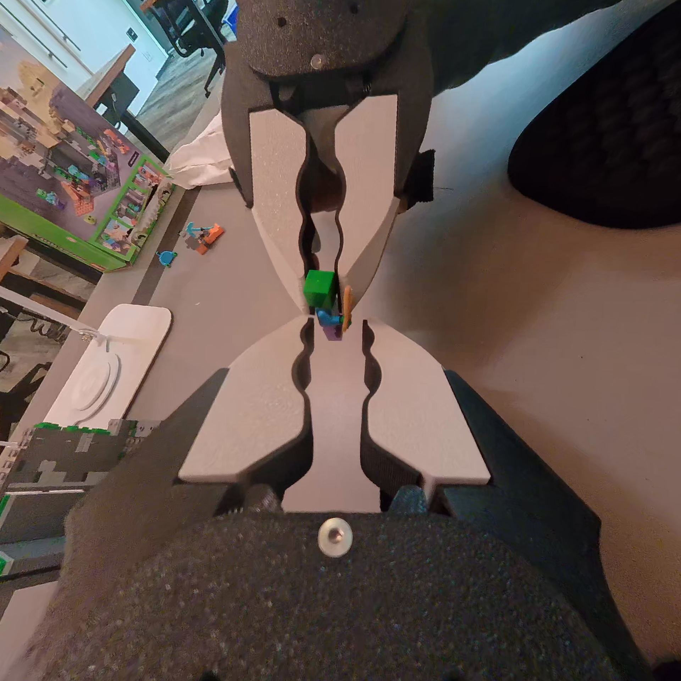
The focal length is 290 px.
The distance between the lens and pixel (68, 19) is 140.0 in.
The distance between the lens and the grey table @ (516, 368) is 6.5 in.
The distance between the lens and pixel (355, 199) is 4.9 in.
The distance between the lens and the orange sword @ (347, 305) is 4.6 in.
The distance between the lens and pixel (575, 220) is 7.3 in.
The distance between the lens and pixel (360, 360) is 8.4 in.
